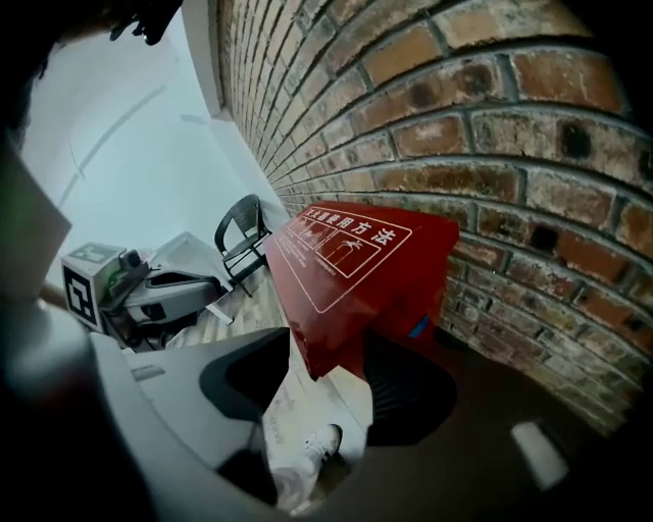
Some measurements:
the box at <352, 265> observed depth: 15.5 cm
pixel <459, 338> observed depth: 35.3 cm
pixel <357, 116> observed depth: 21.5 cm
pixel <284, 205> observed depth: 127.7 cm
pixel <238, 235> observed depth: 130.6 cm
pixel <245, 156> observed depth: 106.2 cm
